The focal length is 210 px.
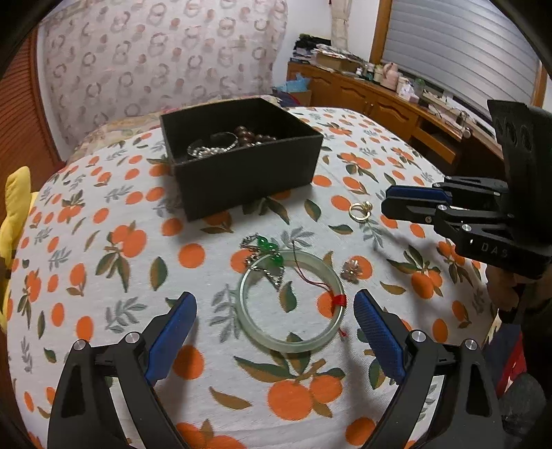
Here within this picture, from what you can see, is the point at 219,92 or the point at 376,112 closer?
the point at 376,112

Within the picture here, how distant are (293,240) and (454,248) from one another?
0.641 feet

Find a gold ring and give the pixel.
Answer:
[361,211]

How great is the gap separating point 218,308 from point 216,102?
0.721 feet

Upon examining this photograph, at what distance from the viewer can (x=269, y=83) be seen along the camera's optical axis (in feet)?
5.858

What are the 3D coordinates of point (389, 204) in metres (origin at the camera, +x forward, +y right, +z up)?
(0.147, 0.088, 0.024)

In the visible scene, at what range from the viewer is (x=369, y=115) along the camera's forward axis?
124.7 centimetres

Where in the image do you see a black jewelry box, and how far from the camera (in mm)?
[242,155], 144 mm

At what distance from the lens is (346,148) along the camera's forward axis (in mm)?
281

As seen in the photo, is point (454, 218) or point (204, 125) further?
point (204, 125)

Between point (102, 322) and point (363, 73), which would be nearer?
point (102, 322)

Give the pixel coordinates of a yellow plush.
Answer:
(14, 221)

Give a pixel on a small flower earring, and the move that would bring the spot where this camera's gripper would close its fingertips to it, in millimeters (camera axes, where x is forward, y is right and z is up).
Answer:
(350,271), offset (19, 56, 8)

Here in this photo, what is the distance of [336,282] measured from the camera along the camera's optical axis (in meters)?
0.143

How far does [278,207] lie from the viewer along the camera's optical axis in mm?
188

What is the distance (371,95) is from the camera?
115.4cm

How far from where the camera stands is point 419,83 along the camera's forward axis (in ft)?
3.272

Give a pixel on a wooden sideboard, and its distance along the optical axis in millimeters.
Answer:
[380, 100], 1117 millimeters

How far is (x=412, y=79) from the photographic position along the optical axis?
3.607ft

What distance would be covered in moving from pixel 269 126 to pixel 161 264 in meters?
0.196

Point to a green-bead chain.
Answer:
(268, 248)

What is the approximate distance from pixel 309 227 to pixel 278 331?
90 mm

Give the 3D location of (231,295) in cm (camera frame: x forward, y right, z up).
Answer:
(13.3, -2.9, -3.9)
